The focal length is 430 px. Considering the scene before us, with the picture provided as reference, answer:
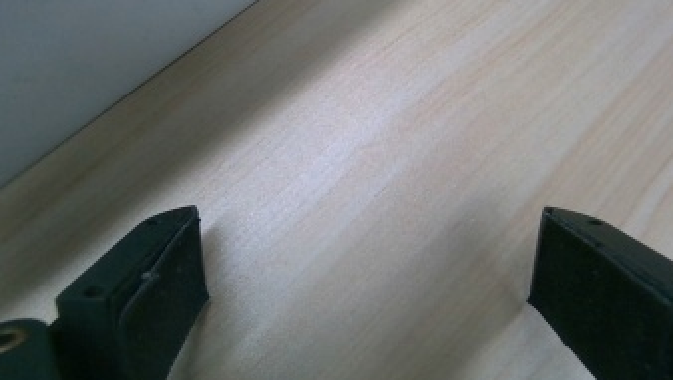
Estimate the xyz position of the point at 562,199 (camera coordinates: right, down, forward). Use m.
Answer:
(0.061, 0.003, 0.118)

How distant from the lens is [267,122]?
117mm

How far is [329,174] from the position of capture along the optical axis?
4.48 inches

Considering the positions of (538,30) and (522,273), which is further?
(538,30)

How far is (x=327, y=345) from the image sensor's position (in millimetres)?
100

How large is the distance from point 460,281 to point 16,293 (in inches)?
4.15

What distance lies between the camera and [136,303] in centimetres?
6.2

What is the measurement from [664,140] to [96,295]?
149 mm

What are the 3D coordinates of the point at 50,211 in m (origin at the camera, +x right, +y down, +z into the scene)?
(-0.070, 0.005, 0.103)

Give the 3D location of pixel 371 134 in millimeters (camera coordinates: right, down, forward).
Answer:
(9, -15, 118)

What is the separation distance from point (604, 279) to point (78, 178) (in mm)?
116

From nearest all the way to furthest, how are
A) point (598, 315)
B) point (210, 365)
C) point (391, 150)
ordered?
point (598, 315) < point (210, 365) < point (391, 150)

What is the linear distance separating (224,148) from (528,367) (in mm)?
93

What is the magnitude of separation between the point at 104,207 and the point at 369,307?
0.069m

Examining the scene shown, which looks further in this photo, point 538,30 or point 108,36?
point 538,30

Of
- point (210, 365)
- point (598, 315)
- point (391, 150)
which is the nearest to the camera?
point (598, 315)

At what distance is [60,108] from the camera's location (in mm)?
95

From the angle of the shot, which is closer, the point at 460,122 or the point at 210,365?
the point at 210,365

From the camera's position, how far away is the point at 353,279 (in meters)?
0.106

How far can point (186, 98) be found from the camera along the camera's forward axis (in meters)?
0.116

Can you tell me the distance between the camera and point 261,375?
0.317 ft

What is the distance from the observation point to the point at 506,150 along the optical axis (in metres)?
0.121

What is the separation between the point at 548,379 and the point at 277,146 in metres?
0.088
